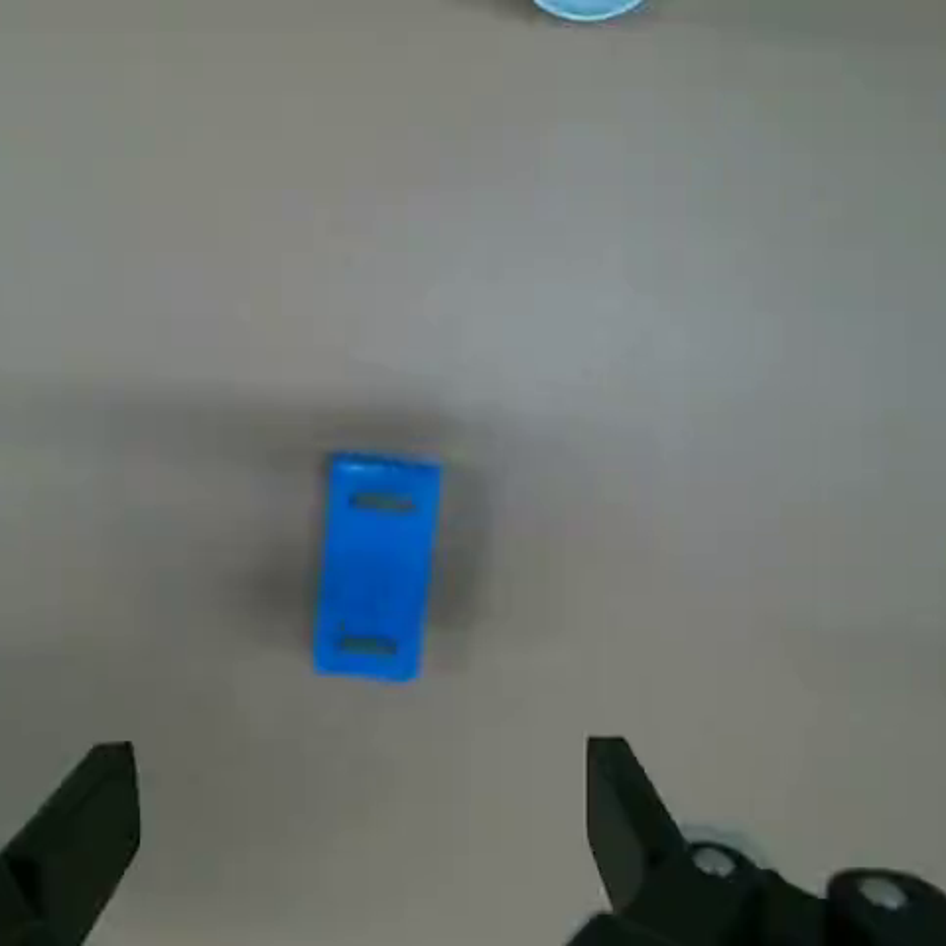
[request] Tell me if the tool tip is pointed at the blue eraser at (383, 497) with no more than 1.9 inches of miss.
[reply] yep
